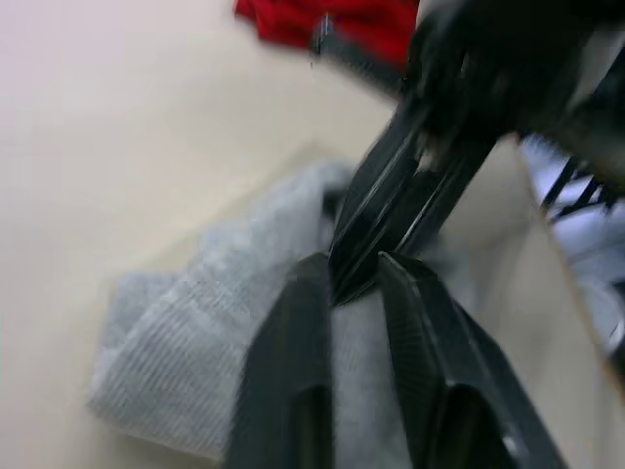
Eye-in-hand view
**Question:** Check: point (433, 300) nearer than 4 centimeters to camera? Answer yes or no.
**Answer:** no

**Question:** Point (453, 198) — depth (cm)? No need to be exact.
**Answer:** 11 centimeters

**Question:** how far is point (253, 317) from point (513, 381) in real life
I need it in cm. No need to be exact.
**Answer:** 5 centimeters

